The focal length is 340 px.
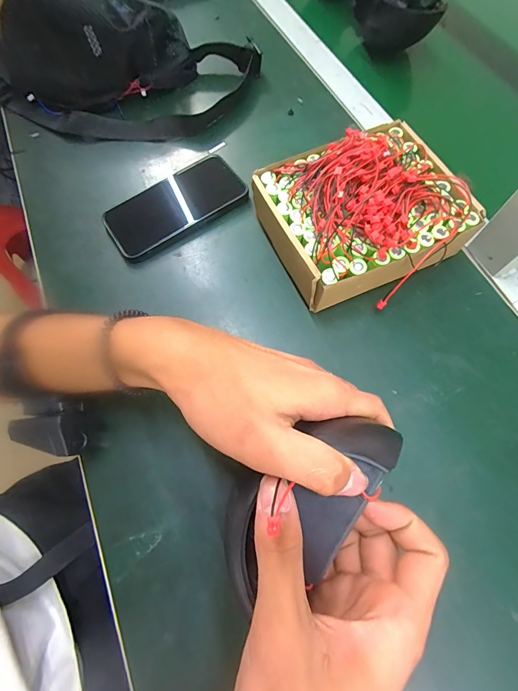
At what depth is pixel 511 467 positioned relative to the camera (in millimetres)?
270

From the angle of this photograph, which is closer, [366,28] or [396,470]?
[396,470]

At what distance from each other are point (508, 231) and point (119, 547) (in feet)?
1.311

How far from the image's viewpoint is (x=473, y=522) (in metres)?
0.258

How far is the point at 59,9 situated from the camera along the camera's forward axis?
1.143 feet

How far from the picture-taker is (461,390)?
0.946 ft

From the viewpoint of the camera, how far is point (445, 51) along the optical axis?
45.8cm

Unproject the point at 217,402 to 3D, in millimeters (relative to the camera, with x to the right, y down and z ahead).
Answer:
(-21, 29, 178)

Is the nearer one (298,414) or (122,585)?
(298,414)

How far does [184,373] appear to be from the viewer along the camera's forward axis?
0.187 metres

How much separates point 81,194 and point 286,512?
0.381 meters

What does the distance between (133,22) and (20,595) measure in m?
0.599

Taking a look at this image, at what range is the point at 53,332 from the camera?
227 millimetres

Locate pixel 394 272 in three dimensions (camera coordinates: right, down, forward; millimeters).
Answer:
(118, -65, 297)

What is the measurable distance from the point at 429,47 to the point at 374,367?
46.4cm

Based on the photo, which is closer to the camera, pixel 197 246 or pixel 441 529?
pixel 441 529

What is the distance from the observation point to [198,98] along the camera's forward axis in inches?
16.63

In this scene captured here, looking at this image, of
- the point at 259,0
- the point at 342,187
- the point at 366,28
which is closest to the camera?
the point at 342,187

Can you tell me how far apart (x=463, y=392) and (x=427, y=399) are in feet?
0.101

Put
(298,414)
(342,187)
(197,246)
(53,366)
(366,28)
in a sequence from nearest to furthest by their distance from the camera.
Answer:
(298,414) → (53,366) → (342,187) → (197,246) → (366,28)

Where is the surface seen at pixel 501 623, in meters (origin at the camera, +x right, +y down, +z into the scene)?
(0.161, 0.183, 0.239)

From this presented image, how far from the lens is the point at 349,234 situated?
277 millimetres

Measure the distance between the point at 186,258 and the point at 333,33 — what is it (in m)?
0.529
